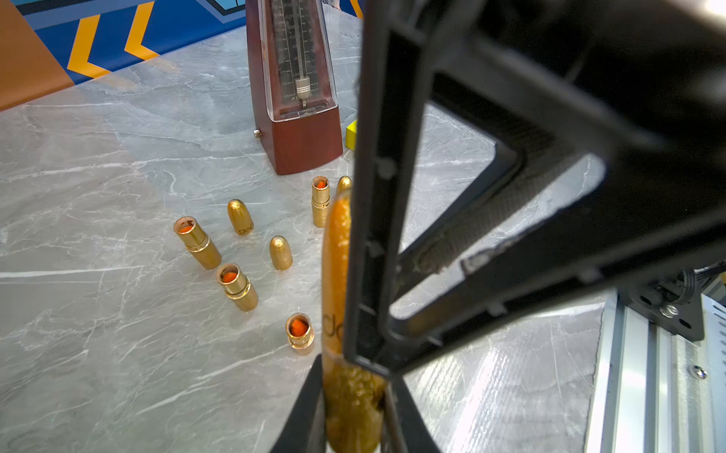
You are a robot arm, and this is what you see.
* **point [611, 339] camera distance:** 25 cm
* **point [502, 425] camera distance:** 20 cm
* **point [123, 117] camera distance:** 35 cm
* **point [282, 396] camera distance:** 20 cm
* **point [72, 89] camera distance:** 37 cm
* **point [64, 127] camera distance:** 33 cm
